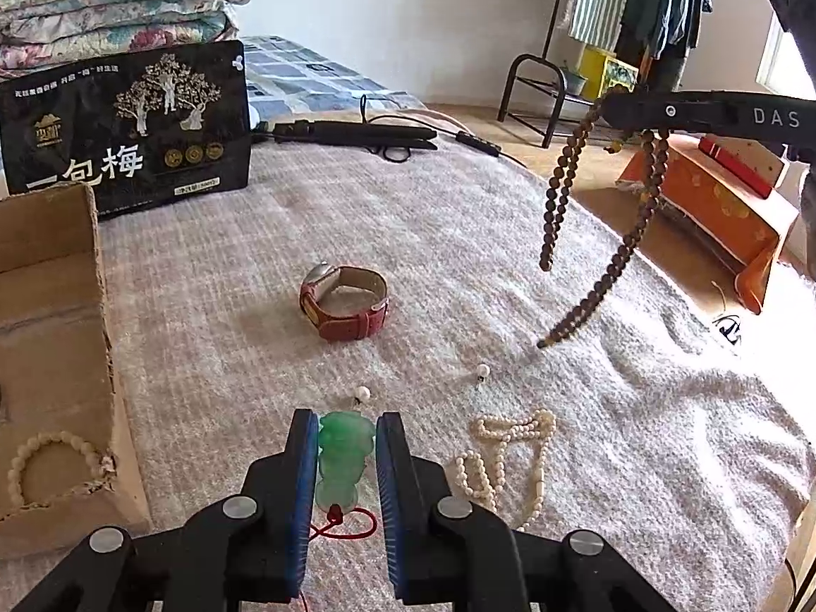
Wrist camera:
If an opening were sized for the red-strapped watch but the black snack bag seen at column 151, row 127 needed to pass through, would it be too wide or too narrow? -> too narrow
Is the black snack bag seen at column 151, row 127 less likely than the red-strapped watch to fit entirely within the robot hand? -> yes
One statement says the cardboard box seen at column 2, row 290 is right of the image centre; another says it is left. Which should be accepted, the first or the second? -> the second
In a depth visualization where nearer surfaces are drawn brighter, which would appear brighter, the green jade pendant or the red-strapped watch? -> the green jade pendant
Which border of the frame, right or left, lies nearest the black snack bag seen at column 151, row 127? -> left
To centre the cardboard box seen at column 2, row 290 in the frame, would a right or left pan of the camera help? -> left
